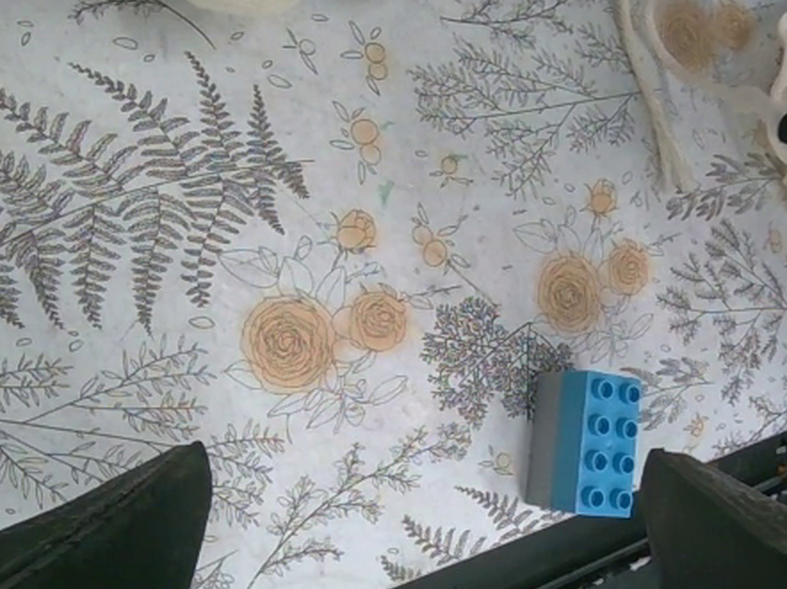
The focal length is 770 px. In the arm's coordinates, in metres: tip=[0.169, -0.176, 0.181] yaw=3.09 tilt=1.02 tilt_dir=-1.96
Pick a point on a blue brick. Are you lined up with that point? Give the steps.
Blue brick: pixel (583, 445)
Going straight down, the gripper lands at: (220, 443)
Offset right in the image ≈ 0.149 m
Offset up in the image ≈ -0.001 m
Image right, in the arm's axes = (cos(yaw), sin(yaw)) = (cos(3.09), sin(3.09)) = (-0.999, 0.052)
Image up, in the arm's axes = (-sin(yaw), cos(yaw)) = (-0.052, -0.999)
Move = offset right × image right + offset up × image up = 0.149 × (-0.999, 0.052) + (-0.001) × (-0.052, -0.999) = (-0.149, 0.009) m
Goal = tip + move = (0.169, -0.176) + (-0.149, 0.009) = (0.020, -0.167) m
Distance to move = √((-0.149)² + 0.009²) = 0.149 m
Lined up (within 0.02 m)? 0.149 ≥ 0.02, so no
